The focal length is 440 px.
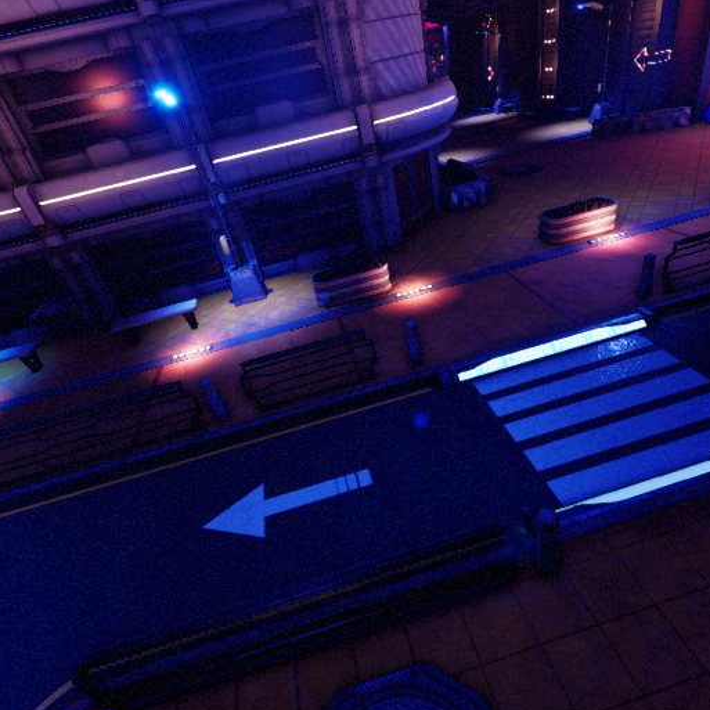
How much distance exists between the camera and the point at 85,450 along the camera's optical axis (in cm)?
972

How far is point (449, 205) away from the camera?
60.7 ft

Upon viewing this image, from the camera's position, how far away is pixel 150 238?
1479 centimetres

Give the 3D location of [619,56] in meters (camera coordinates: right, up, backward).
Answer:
(15.45, 17.45, -25.27)

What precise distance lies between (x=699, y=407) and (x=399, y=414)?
17.0 feet

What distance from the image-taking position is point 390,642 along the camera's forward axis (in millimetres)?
5280

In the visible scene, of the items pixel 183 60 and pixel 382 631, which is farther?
pixel 183 60

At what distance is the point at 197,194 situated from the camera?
535 inches

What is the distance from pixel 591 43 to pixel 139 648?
1417 inches

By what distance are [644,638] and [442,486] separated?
3127 mm

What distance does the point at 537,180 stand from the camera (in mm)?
19313

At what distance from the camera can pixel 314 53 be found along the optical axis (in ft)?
42.7

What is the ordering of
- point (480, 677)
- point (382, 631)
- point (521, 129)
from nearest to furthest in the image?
point (480, 677) → point (382, 631) → point (521, 129)

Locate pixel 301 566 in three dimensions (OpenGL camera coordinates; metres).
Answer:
(-0.78, -3.11, -6.56)

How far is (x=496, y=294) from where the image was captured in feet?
38.3

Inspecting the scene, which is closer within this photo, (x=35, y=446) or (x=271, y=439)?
(x=271, y=439)

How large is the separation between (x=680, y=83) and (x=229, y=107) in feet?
76.4

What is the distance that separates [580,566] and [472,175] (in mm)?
17860

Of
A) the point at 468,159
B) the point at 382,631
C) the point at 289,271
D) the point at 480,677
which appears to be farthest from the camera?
the point at 468,159

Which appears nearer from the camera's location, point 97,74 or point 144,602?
point 144,602

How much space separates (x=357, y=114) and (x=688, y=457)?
11.7 m

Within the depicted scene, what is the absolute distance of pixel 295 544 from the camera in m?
6.89

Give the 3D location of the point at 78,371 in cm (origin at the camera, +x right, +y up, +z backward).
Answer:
(-795, -47, -1295)
